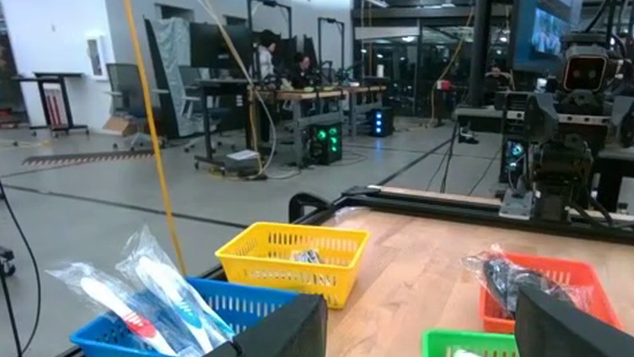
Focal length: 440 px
how much left or right till im lined up with the orange bin at x=571, y=274
(in cm) -> 19.2 right
How far in front of the end effector tip, along its axis, is the orange bin at x=571, y=274 in cm? -> 31.8
